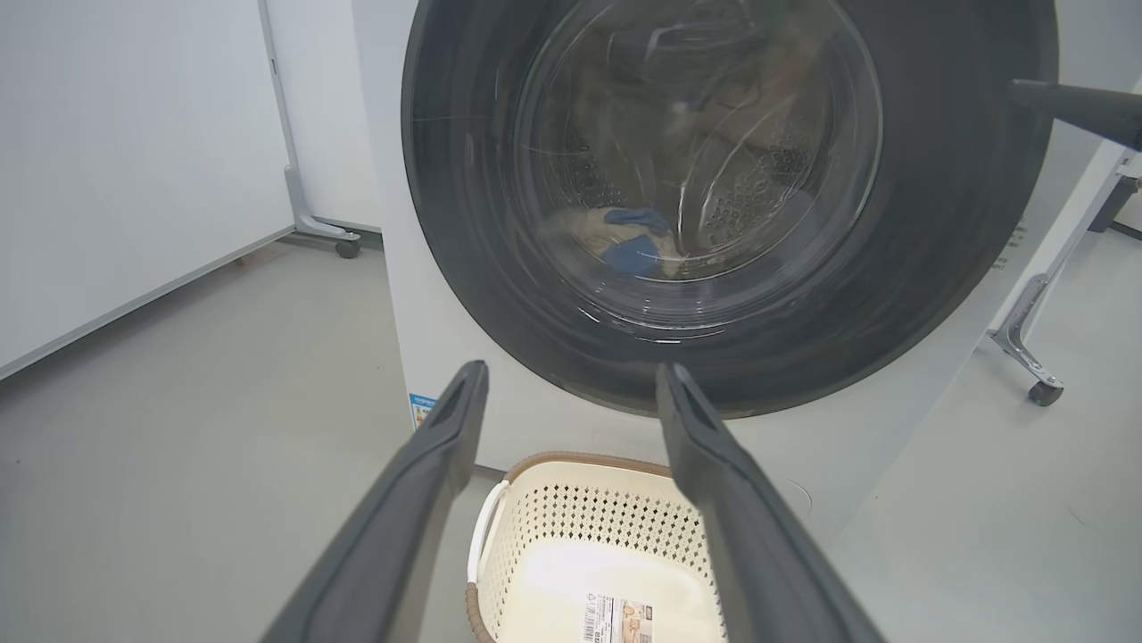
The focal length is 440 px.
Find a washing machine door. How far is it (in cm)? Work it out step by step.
Pixel: (936, 222)
Endpoints: (415, 208), (1023, 208)
Apparent size = 1023 − 415 = 608 px
Actual size ≈ 45.9 cm
Depth = focal length × actual size / apparent size = 440 × 45.9 / 608 = 33.2 cm
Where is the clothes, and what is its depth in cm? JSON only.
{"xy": [635, 246], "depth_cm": 52.9}
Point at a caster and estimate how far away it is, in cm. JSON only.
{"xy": [1039, 390], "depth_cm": 90.6}
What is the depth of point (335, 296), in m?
1.086
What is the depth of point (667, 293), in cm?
48.1
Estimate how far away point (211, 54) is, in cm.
91.3
